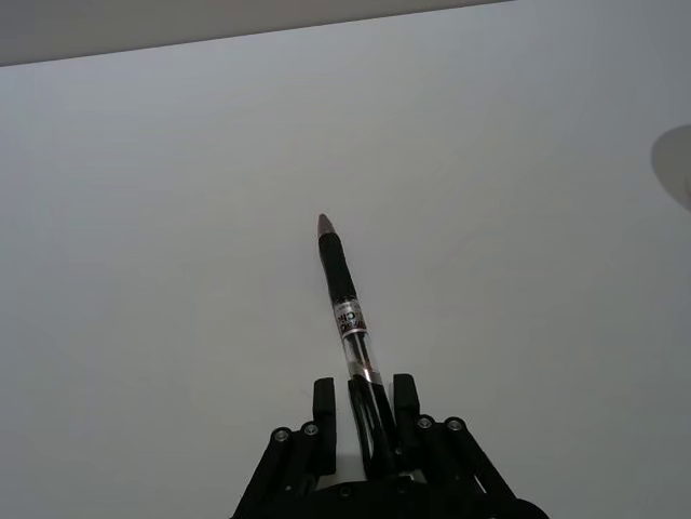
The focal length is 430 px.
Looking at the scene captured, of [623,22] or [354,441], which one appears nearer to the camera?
[354,441]

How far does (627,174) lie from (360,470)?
0.220 meters

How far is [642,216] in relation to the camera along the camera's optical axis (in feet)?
0.751

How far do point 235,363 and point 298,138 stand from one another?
0.461 feet

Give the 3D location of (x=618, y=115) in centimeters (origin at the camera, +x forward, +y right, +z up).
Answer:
(27.6, 17.7, 9.0)

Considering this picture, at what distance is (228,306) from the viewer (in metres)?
0.198

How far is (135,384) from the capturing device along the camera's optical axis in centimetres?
17.9

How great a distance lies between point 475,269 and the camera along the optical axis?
0.688 ft

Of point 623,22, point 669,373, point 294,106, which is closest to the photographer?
point 669,373

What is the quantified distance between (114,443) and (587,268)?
22.7cm

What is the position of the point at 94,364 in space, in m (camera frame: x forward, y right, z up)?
(0.182, -0.109, -0.048)

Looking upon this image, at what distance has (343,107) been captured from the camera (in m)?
0.277

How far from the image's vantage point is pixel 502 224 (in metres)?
0.225

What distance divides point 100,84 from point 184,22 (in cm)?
7.9

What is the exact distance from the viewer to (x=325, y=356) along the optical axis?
18.8cm

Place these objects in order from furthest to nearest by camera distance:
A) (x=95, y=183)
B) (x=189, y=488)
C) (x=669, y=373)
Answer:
(x=95, y=183), (x=669, y=373), (x=189, y=488)

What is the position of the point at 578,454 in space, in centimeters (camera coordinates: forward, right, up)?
(16.6, 9.1, -8.0)

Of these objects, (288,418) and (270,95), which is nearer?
(288,418)

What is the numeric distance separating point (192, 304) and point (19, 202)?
118 mm

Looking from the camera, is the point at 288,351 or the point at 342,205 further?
the point at 342,205

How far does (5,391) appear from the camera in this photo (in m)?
0.176

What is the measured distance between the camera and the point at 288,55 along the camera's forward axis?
30.8cm

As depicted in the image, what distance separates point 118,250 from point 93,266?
1.3 cm
